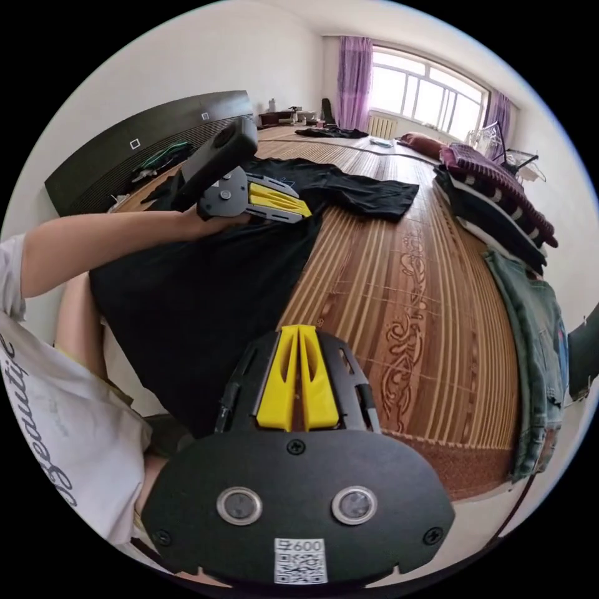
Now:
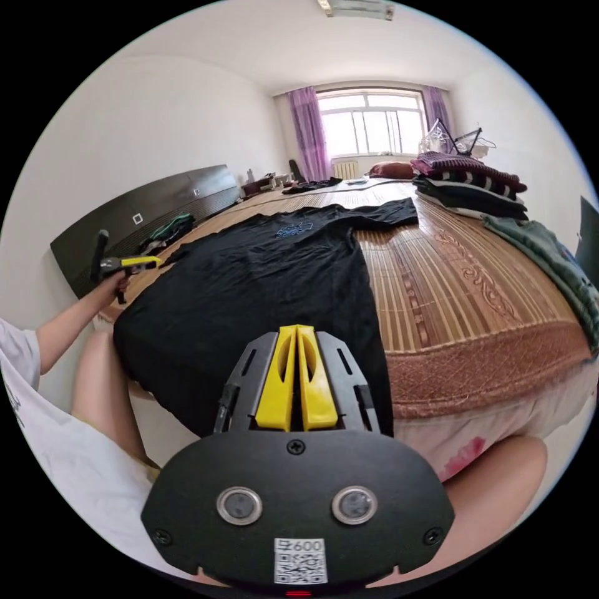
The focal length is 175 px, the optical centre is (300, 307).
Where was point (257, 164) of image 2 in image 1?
[283, 95]
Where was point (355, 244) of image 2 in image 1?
[316, 227]
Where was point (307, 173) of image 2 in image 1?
[338, 116]
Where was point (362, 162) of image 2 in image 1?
[402, 124]
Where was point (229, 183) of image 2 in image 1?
[245, 110]
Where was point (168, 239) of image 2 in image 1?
[160, 168]
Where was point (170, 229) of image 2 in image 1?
[163, 158]
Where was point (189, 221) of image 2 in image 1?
[186, 149]
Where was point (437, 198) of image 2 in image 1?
[450, 199]
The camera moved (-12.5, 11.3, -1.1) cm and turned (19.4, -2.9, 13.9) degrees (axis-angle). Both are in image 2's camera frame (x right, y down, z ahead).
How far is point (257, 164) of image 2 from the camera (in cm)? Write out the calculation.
Same point in image 1: (283, 95)
Lens distortion: too large to triangulate
Depth by eye ~ 300.2 cm
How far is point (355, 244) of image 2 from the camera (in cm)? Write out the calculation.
Same point in image 1: (316, 227)
Lens distortion: small
Without the rotation = (316, 227) rotated by (-19.4, 2.9, -13.9) degrees = (312, 288)
Disparity in y = 288 - 244 = 44 px
Pixels from centre = 288 - 307 = -19 px
Depth = (focal length * move down - pixels from centre * move ahead) / disparity = (175 * 11.3 - (-19) * (-1.1)) / 44 = (1977.5 - 20.9) / 44 = 1956.6 / 44 = 44.5 cm
